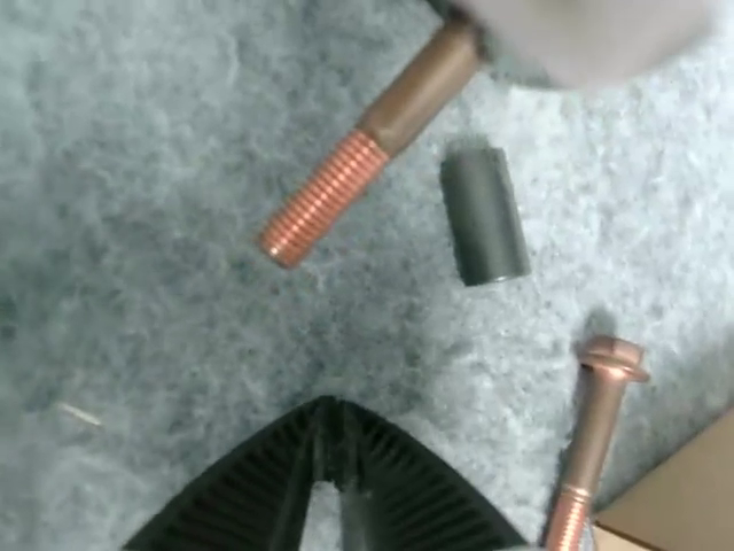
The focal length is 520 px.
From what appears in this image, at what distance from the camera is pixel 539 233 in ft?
0.426

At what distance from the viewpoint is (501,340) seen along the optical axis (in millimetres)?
127

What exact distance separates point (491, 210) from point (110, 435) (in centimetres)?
8.7

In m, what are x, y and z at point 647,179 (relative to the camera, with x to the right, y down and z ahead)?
(0.074, -0.027, 0.144)

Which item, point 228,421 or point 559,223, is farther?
point 559,223

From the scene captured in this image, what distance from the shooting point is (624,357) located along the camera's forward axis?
0.435ft

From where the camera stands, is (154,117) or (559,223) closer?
(154,117)

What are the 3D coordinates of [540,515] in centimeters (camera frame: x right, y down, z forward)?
(4.1, 6.2, 13.3)

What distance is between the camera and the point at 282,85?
0.101 metres

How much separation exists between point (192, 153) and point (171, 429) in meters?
0.051

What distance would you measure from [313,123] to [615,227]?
8.7cm

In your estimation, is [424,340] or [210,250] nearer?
[210,250]

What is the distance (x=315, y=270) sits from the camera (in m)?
0.106

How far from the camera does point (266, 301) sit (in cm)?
10.2

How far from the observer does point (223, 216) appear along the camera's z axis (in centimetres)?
9.8

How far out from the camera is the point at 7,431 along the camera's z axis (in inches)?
3.36

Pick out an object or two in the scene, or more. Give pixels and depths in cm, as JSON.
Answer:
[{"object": "sleeve", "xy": [484, 225], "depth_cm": 11.5}]

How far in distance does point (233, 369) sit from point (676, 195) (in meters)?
0.130
